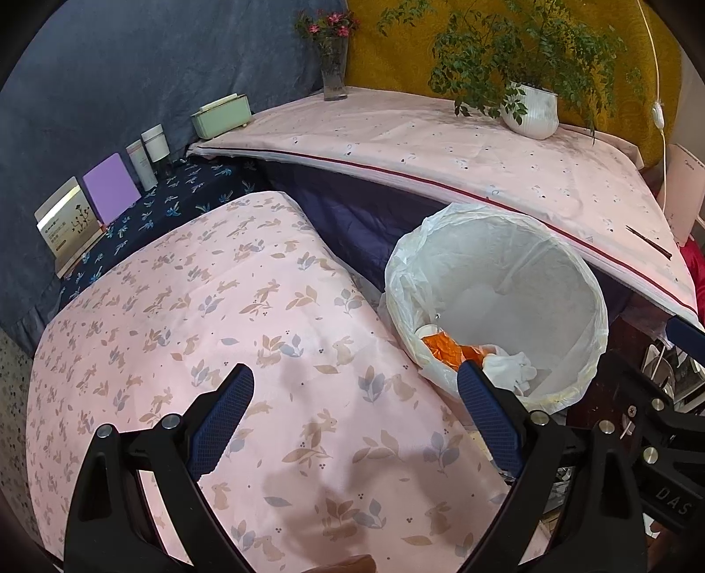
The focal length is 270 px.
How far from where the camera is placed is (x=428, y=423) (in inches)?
6.87

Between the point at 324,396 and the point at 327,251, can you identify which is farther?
the point at 327,251

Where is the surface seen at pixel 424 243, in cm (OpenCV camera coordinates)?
(8.0, -4.8, 29.3)

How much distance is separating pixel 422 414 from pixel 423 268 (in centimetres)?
18.5

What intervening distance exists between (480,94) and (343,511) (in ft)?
2.468

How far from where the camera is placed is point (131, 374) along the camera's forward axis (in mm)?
221

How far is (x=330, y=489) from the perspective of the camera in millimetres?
152

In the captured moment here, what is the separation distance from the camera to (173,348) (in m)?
0.243

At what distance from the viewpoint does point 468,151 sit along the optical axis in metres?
0.420

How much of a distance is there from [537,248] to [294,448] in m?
0.354

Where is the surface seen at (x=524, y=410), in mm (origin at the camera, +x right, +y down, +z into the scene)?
(57, 41, 70)

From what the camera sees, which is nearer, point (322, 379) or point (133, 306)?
point (322, 379)

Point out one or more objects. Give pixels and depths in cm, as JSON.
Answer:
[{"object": "pink rabbit-print tabletop", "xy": [176, 318], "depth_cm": 27.2}]

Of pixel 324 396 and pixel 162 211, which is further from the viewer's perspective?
pixel 162 211

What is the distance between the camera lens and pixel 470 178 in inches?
13.14

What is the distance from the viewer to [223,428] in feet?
0.260

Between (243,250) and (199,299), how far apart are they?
8.8cm

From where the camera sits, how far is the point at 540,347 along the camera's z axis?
0.319 metres
